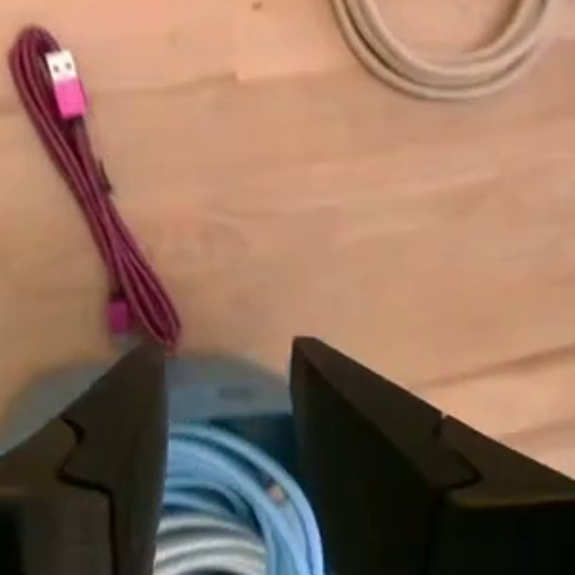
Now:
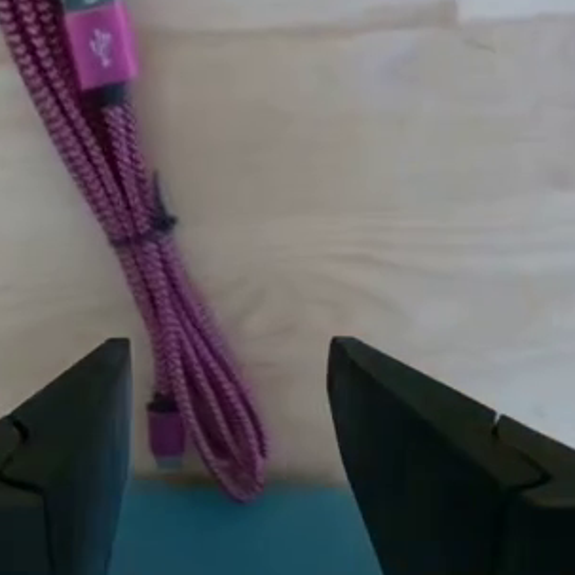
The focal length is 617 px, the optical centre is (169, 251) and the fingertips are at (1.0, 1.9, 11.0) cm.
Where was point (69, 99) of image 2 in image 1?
[55, 127]
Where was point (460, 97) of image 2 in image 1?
[247, 117]
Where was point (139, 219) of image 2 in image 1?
[95, 189]
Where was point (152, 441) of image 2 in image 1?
[109, 323]
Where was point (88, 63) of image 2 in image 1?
[65, 107]
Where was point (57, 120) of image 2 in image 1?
[50, 139]
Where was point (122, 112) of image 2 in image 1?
[82, 132]
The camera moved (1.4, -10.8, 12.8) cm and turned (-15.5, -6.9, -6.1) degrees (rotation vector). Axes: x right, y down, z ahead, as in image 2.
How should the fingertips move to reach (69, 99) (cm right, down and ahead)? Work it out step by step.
Match in image 1: (55, 127)
Lens distortion: small
Without the rotation = (55, 127) rotated by (15.5, 6.9, 6.1) degrees = (148, -67)
Parallax in y = -67 − 99 = -166 px
Pixels from centre = -67 − 251 = -318 px
Depth = (focal length × move down − pixels from centre × move ahead) / parallax = (617 × (-10.8) − (-318) × 12.8) / (-166) = (-6663.6 − (-4070.4)) / (-166) = -2593.2 / (-166) = 15.6 cm
Right of the camera = (x − centre x) × depth / focal length = (69 − 169) × 15.6 / 617 = -2.5 cm
Down from the camera = (y − centre y) × depth / focal length = (99 − 251) × 15.6 / 617 = -3.8 cm
From the fingertips = (right, down, depth) − fingertips = (-2.5, -3.8, 15.6) − (1.0, 1.9, 11.0) = (-3.5, -5.7, 4.6) cm
Between the fingers? no
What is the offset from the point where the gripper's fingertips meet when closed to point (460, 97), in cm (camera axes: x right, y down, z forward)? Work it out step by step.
Match in image 1: (247, 117)
Lens distortion: small
Without the rotation = (247, 117) rotated by (15.5, 6.9, 6.1) degrees = (362, -65)
Parallax in y = -65 − 97 = -162 px
Pixels from centre = -65 − 251 = -316 px
Depth = (focal length × move down − pixels from centre × move ahead) / parallax = (617 × (-10.8) − (-316) × 12.8) / (-162) = (-6663.6 − (-4044.8)) / (-162) = -2618.8 / (-162) = 16.2 cm
Right of the camera = (x − centre x) × depth / focal length = (460 − 169) × 16.2 / 617 = 7.6 cm
Down from the camera = (y − centre y) × depth / focal length = (97 − 251) × 16.2 / 617 = -4.0 cm
From the fingertips = (right, down, depth) − fingertips = (7.6, -4.0, 16.2) − (1.0, 1.9, 11.0) = (6.6, -5.9, 5.2) cm
Between the fingers? no
